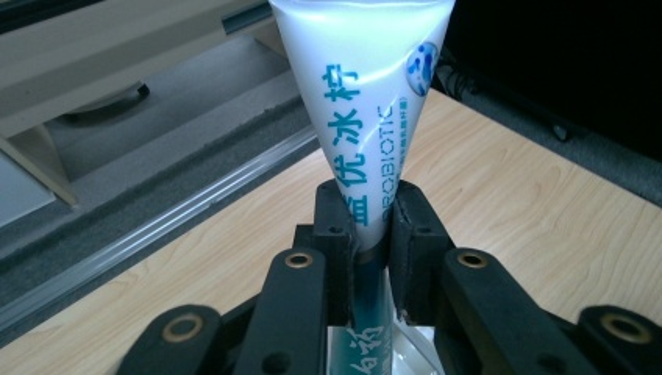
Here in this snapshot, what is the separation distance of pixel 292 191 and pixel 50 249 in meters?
1.210

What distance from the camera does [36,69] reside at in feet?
3.323

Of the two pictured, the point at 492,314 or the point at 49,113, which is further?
the point at 49,113

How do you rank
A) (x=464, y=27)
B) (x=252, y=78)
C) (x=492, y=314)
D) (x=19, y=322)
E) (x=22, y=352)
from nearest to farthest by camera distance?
(x=492, y=314) < (x=22, y=352) < (x=19, y=322) < (x=464, y=27) < (x=252, y=78)

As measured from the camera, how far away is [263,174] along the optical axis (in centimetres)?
133.1

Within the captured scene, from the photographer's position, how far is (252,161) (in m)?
1.349

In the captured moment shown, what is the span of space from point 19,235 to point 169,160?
563mm

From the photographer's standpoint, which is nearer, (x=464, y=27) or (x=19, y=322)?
(x=19, y=322)

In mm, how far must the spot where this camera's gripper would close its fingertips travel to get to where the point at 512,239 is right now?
326

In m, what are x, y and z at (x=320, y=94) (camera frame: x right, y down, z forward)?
(-0.002, -0.021, 0.075)

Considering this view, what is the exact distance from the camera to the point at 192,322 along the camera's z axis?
5.9 cm

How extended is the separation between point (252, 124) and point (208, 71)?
55.5 centimetres

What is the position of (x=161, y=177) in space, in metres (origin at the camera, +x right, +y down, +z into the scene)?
(-0.679, -0.042, 1.351)

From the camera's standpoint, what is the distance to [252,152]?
1.401 meters

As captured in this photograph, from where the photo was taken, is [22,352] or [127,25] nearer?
[22,352]

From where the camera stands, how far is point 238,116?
5.107 ft

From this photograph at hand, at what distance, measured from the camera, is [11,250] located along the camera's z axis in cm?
116.8

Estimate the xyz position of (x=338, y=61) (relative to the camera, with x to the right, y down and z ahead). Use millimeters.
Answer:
(1, -26, 70)

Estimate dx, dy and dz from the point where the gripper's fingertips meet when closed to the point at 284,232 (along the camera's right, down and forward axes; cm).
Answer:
(-6.5, 4.5, 29.2)

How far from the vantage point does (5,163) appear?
1.081 m

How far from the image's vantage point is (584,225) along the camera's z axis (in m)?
0.375

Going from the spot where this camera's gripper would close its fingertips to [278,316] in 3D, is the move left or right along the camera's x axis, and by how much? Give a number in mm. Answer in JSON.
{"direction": "left", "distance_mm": 18}

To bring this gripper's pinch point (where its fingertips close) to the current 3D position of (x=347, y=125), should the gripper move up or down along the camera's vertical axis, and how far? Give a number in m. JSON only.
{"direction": "up", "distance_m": 0.021}

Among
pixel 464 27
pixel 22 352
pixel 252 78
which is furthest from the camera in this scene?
pixel 252 78

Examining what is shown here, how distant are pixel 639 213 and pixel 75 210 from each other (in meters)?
1.592

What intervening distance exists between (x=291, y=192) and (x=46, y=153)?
1.450m

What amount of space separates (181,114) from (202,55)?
0.529 m
